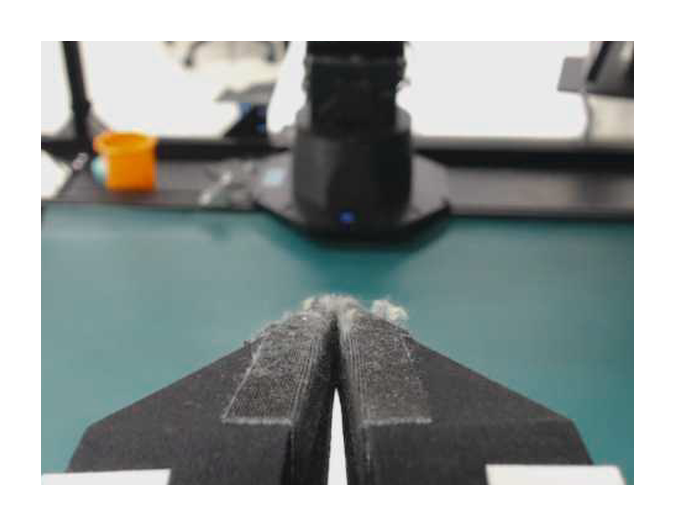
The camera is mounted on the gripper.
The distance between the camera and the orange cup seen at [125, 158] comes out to 89.5 cm.
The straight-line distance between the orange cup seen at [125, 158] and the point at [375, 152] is 29.2 cm.
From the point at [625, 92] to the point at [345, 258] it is 74.3 cm.
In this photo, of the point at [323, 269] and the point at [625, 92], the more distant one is the point at [625, 92].
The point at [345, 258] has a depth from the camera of 78.3 cm.
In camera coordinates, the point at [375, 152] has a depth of 78.7 cm.
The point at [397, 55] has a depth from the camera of 73.7 cm.
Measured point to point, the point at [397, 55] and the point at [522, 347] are 28.8 cm apart.
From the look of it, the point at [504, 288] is 74.0 cm from the camera.
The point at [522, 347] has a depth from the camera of 65.7 cm.
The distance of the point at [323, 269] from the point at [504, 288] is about 17.0 cm.
